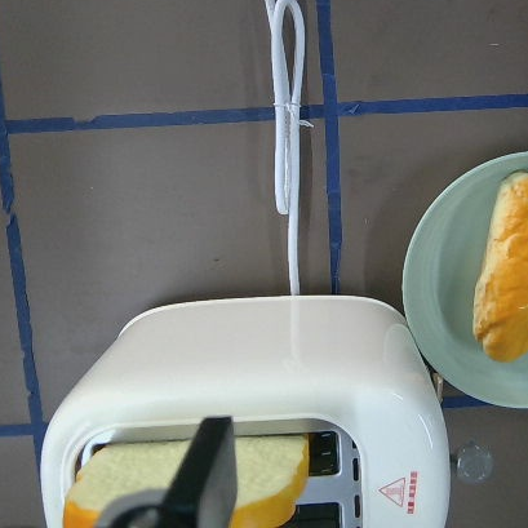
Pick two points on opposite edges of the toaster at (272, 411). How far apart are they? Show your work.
Actual size ≈ 20.9 cm
Edges: (56, 411), (440, 411)
Size in the image = 440 − 56 = 384 px
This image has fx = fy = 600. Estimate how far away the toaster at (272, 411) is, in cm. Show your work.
Depth = focal length × actual size / size in the image = 600 × 20.9 / 384 = 32.7 cm
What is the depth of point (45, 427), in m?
0.481
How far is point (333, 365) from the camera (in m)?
0.337
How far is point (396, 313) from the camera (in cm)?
45.4
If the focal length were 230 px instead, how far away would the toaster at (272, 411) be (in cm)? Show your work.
Depth = focal length × actual size / size in the image = 230 × 20.9 / 384 = 12.5 cm
